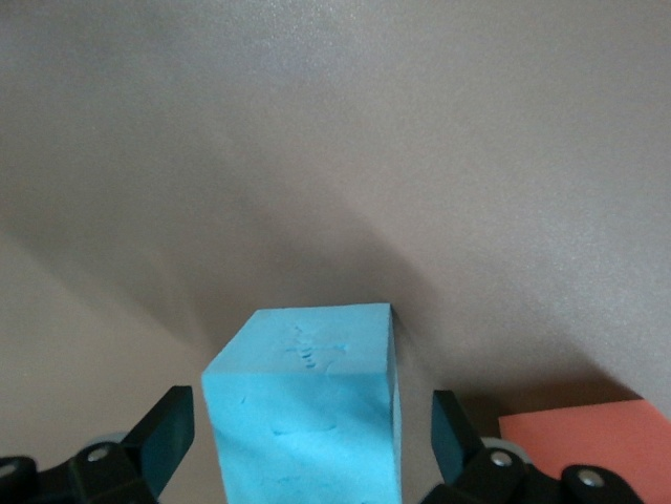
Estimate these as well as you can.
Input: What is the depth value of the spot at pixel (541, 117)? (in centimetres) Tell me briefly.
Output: I'd estimate 15.4 centimetres.
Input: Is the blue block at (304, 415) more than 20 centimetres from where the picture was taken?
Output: No
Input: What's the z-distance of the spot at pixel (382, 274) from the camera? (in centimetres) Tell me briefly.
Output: Approximately 17.7 centimetres.
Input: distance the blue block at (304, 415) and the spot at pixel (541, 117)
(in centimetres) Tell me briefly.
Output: My estimate is 13.9 centimetres.
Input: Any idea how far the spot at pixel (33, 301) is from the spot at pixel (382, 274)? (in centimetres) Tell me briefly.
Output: Looks like 17.6 centimetres.
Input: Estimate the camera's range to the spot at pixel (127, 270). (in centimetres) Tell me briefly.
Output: Approximately 19.3 centimetres.
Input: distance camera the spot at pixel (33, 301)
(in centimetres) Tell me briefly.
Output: 20.4 centimetres.
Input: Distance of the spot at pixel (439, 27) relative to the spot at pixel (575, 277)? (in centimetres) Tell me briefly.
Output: They're about 11.3 centimetres apart.
